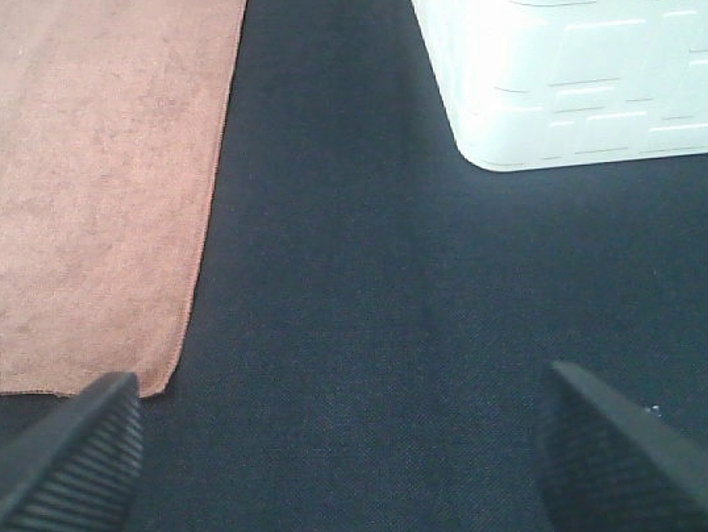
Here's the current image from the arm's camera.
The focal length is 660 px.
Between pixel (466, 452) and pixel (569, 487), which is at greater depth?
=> Probably pixel (466, 452).
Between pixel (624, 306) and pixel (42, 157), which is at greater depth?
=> Probably pixel (42, 157).
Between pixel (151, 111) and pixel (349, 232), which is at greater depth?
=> Probably pixel (151, 111).
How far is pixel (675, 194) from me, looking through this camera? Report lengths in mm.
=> Pixel (675, 194) sits about 420mm away.
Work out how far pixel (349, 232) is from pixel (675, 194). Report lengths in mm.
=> I get 205mm.
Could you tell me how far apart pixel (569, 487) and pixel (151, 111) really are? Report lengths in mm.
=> Around 459mm.
